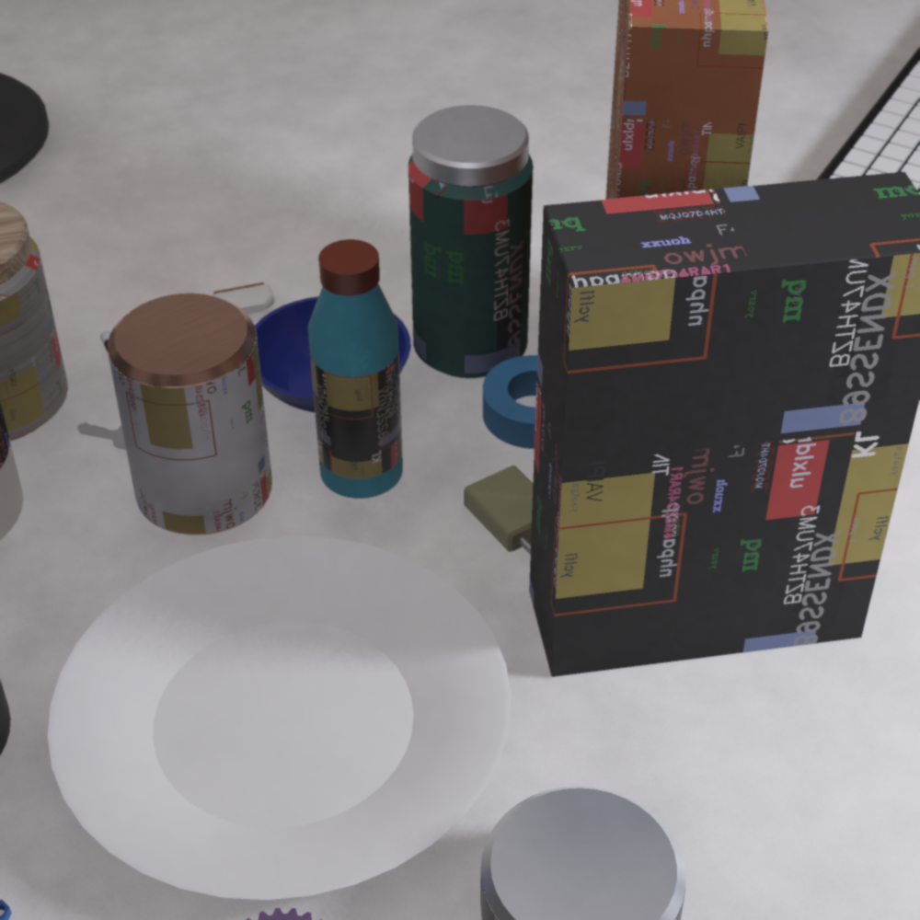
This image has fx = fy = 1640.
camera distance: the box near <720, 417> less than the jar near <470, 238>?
Yes
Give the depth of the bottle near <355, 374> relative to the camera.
83.0 cm
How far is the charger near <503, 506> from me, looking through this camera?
86.2 cm
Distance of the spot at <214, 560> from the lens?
83.1 cm
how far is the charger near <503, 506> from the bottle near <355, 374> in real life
10.7 cm
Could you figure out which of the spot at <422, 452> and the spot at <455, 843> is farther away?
The spot at <422, 452>
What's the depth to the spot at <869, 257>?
65.1 cm
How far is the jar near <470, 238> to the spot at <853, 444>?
26.3 cm
